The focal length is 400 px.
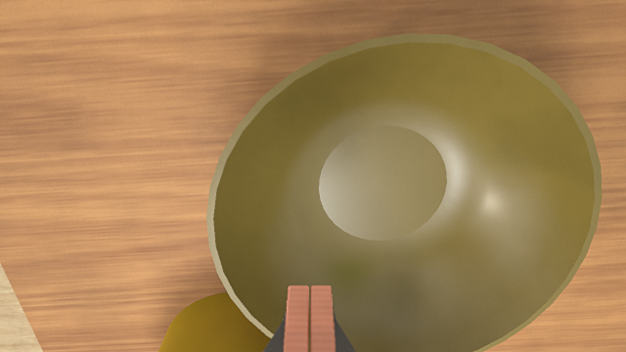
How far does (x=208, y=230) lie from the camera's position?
0.176 m

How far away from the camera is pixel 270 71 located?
7.92 inches

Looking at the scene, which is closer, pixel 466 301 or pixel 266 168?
pixel 266 168

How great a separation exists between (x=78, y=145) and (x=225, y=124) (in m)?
0.082

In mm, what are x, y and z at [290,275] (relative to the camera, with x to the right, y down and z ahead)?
(-13, 55, 222)

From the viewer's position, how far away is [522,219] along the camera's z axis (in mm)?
205

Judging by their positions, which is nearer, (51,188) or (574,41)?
(574,41)

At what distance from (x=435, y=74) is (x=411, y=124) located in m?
0.036

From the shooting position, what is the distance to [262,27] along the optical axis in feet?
0.631

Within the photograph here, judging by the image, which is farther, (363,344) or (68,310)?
(68,310)

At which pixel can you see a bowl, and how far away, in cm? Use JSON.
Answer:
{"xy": [408, 194], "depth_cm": 22.5}

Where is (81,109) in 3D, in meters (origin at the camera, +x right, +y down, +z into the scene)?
(-0.121, -0.035, 0.209)

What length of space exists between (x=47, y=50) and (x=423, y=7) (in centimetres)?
18.4

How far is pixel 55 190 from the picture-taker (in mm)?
229

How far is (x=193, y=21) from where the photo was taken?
19.1 cm

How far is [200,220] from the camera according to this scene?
0.237 meters

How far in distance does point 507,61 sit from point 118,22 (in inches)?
6.82

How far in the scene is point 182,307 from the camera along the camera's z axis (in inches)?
10.45
